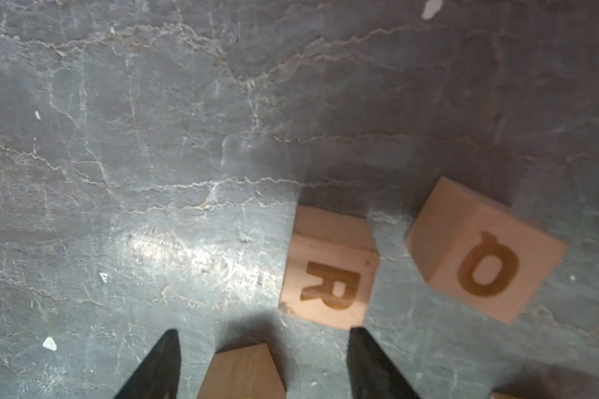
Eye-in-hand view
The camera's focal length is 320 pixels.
**Question:** At what distance from the camera does the light-wood letter block at pixel <483, 256> appear?
(A) 3.9 inches (B) 17.6 inches (C) 8.3 inches
**Answer:** A

**Question:** Based on this wrist cam shot, is the light-wood letter block at pixel <483, 256> left of where the TCP is now?
(A) Yes (B) No
**Answer:** B

**Question:** up or down, tool frame, gripper line to the light-wood letter block at pixel <483, 256>, how far
(A) up: 0.9 inches (B) down: 0.9 inches
**Answer:** A

